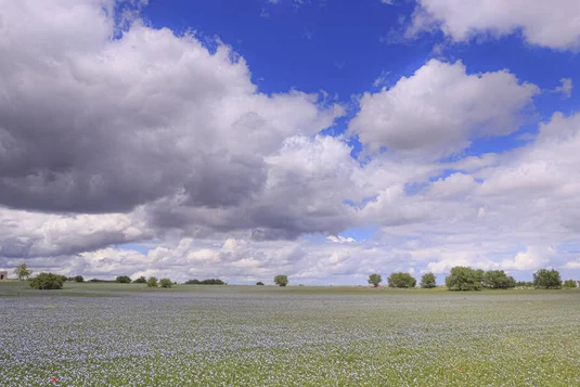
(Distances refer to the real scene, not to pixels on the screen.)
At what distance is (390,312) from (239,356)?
112 feet

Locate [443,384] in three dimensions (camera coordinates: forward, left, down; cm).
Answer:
(1482, -571, 711)

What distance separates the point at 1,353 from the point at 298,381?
1435cm

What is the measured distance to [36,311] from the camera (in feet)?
136

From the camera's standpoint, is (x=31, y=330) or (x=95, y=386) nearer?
(x=95, y=386)

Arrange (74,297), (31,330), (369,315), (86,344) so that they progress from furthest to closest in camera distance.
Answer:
(74,297) → (369,315) → (31,330) → (86,344)

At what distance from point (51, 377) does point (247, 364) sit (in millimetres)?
7558

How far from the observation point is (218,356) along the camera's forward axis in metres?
19.3

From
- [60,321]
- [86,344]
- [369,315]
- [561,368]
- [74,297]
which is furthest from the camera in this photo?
[74,297]

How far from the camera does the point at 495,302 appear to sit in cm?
7786

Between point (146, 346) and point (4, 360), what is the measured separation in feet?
21.3

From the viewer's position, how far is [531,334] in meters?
29.1

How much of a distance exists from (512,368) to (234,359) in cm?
1252

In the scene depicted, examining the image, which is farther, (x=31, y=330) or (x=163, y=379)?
(x=31, y=330)

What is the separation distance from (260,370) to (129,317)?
1048 inches

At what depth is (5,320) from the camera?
32.5 meters

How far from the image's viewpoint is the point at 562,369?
17.8 metres

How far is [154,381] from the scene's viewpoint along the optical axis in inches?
569

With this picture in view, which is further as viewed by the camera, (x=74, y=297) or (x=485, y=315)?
(x=74, y=297)

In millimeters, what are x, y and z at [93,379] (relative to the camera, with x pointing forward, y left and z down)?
(14308, 7094, 6761)

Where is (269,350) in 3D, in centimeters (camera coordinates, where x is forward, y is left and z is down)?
(2098, 109, 832)

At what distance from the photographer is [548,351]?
21934 mm

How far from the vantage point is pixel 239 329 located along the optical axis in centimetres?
3044
